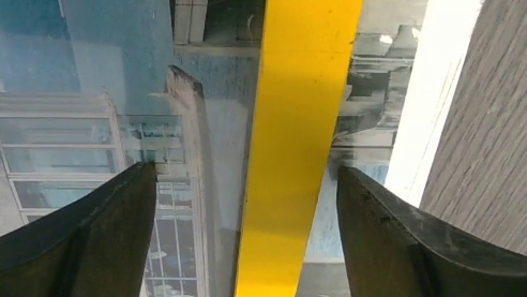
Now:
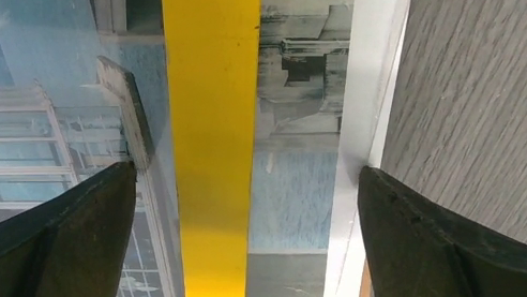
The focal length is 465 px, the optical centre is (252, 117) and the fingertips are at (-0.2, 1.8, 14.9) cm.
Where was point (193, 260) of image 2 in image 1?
[249, 267]
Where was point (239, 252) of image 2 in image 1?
[296, 261]
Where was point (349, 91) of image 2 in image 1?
[408, 107]
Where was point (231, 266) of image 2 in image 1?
[287, 274]
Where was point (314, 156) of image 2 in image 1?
[364, 166]
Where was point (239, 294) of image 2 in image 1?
out of view
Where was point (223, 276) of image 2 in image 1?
[276, 282]
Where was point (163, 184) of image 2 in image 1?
[214, 192]
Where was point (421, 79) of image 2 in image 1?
[470, 95]
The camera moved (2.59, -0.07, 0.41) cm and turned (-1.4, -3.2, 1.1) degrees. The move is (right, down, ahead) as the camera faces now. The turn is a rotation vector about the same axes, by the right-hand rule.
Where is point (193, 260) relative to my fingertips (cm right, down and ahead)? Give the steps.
In image 1: (249, 267)
Lens distortion: small
With the camera's turn undone = (249, 267) rotated by (1.4, 3.2, -1.1) degrees = (278, 255)
Shift in x = 278 - 193 = 85 px
Pixels from centre = 278 - 252 = 26 px
Depth = (focal length * move right - pixels from centre * move ahead) / shift = (465 * 2.59 - 26 * 0.41) / 85 = (1204.35 - 10.66) / 85 = 1193.69 / 85 = 14.0 cm
Right of the camera = (x - centre x) * depth / focal length = (193 - 252) * 14.0 / 465 = -1.8 cm
Down from the camera = (y - centre y) * depth / focal length = (260 - 117) * 14.0 / 465 = 4.3 cm
Offset = (right, down, depth) - fingertips = (-1.8, 4.3, 14.0) - (-0.2, 1.8, 14.9) = (-1.6, 2.5, -0.9) cm
Between the fingers? maybe
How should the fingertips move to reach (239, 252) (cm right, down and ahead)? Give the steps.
In image 1: (296, 261)
Lens distortion: small
With the camera's turn undone = (296, 261) rotated by (1.4, 3.2, -1.1) degrees = (325, 248)
Shift in x = 325 - 239 = 86 px
Pixels from centre = 325 - 252 = 73 px
Depth = (focal length * move right - pixels from centre * move ahead) / shift = (465 * 2.59 - 73 * 0.41) / 86 = (1204.35 - 29.93) / 86 = 1174.42 / 86 = 13.7 cm
Right of the camera = (x - centre x) * depth / focal length = (239 - 252) * 13.7 / 465 = -0.4 cm
Down from the camera = (y - centre y) * depth / focal length = (252 - 117) * 13.7 / 465 = 4.0 cm
Offset = (right, down, depth) - fingertips = (-0.4, 4.0, 13.7) - (-0.2, 1.8, 14.9) = (-0.2, 2.2, -1.2) cm
Between the fingers? maybe
